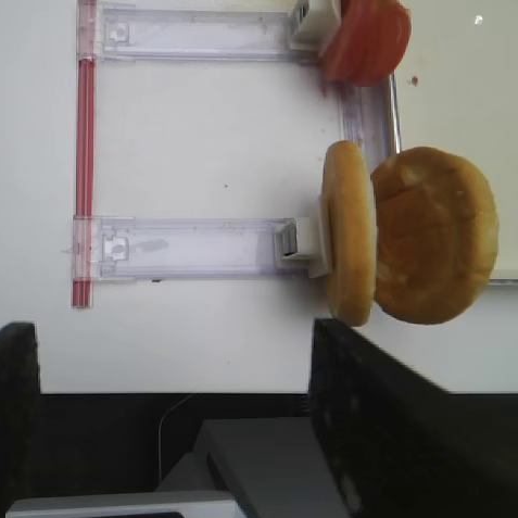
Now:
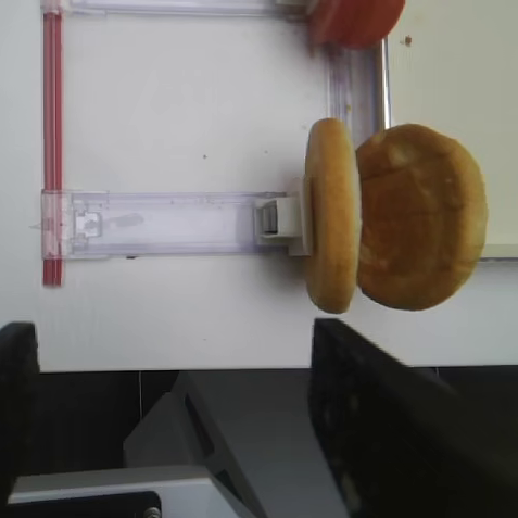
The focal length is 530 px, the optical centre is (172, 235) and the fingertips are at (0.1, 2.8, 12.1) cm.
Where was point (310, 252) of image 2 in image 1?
[329, 269]
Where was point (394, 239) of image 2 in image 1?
[411, 254]
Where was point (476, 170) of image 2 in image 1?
[485, 182]
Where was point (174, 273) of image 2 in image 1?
[197, 296]
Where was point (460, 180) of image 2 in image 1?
[471, 192]
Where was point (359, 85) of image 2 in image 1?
[371, 120]
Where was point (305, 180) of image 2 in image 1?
[322, 200]
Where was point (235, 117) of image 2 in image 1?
[254, 150]
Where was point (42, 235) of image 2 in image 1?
[72, 258]
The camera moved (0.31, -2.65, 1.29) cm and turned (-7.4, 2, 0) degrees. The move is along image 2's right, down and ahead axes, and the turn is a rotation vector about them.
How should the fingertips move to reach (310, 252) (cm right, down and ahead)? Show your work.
In image 1: (329, 269)
Lens distortion: small
Without the rotation = (329, 269) rotated by (7.4, -2, 0) degrees = (309, 200)
Disparity in y = 200 - 252 = -52 px
Pixels from centre = 200 - 235 = -35 px
Depth = (focal length · move down - pixels from centre · move ahead) / disparity = (530 · (-2.65) - (-35) · 1.29) / (-52) = (-1404.5 - (-45.15)) / (-52) = -1359.35 / (-52) = 26.1 cm
Right of the camera = (x - centre x) · depth / focal length = (310 - 172) · 26.1 / 530 = 6.8 cm
Down from the camera = (y - centre y) · depth / focal length = (252 - 235) · 26.1 / 530 = 0.8 cm
From the fingertips = (right, down, depth) - fingertips = (6.8, 0.8, 26.1) - (0.1, 2.8, 12.1) = (6.7, -2.0, 14.0) cm
Between the fingers? no
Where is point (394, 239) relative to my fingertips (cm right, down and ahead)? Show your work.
In image 1: (411, 254)
Lens distortion: small
Without the rotation = (411, 254) rotated by (7.4, -2, 0) degrees = (390, 186)
Disparity in y = 186 - 239 = -53 px
Pixels from centre = 186 - 235 = -49 px
Depth = (focal length · move down - pixels from centre · move ahead) / disparity = (530 · (-2.65) - (-49) · 1.29) / (-53) = (-1404.5 - (-63.21)) / (-53) = -1341.29 / (-53) = 25.3 cm
Right of the camera = (x - centre x) · depth / focal length = (394 - 172) · 25.3 / 530 = 10.6 cm
Down from the camera = (y - centre y) · depth / focal length = (239 - 235) · 25.3 / 530 = 0.2 cm
From the fingertips = (right, down, depth) - fingertips = (10.6, 0.2, 25.3) - (0.1, 2.8, 12.1) = (10.5, -2.6, 13.2) cm
Between the fingers? no
